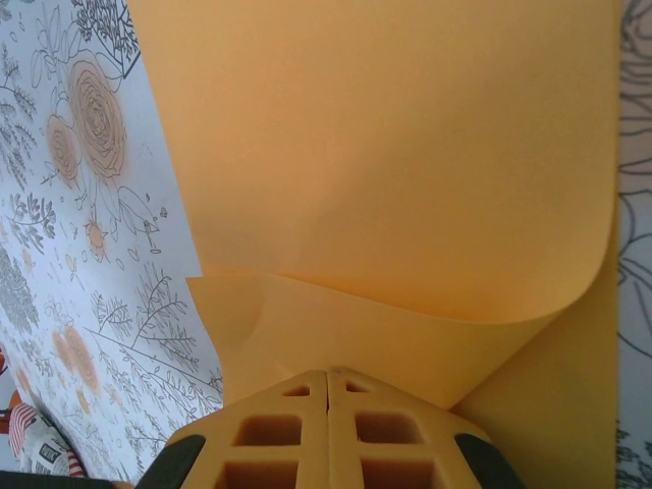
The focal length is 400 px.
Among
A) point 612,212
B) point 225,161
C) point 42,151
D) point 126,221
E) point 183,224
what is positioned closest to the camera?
point 612,212

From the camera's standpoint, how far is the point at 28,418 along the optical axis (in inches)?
15.91

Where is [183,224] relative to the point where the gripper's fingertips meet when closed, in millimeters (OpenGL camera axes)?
(-42, 40, -23)

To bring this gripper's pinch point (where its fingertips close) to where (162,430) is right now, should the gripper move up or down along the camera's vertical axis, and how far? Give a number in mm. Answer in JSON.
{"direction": "down", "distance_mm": 52}

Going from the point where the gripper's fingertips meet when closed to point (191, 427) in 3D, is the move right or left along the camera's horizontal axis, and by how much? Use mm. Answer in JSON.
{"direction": "left", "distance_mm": 23}

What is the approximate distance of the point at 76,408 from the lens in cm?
30.0

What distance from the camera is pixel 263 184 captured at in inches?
3.49

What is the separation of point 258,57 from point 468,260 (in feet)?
0.181

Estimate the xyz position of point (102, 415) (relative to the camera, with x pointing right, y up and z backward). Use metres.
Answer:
(-0.143, -0.109, -0.254)

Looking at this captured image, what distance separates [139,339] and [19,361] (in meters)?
0.369

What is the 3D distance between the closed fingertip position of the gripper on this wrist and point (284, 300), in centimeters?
2.3

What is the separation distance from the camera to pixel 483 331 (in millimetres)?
63

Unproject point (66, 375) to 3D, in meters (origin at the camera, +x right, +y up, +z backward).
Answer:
(-0.188, -0.095, -0.288)

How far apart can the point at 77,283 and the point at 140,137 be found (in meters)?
0.122

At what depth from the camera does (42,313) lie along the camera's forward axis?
0.919 ft

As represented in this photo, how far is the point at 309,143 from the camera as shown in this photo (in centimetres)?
7.7

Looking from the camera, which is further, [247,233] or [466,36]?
[247,233]

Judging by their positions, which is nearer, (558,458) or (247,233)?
(558,458)

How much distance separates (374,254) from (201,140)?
0.176ft

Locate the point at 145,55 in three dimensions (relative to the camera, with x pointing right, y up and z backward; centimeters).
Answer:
(-4.7, 4.9, -10.4)

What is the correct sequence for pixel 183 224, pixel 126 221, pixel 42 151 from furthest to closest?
pixel 42 151, pixel 126 221, pixel 183 224

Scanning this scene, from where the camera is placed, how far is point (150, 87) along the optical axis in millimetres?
107

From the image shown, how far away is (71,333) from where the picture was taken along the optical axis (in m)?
0.243

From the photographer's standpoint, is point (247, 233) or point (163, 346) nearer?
point (247, 233)

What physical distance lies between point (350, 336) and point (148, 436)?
171 mm

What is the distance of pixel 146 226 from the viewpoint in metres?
0.133

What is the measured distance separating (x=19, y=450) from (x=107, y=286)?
351mm
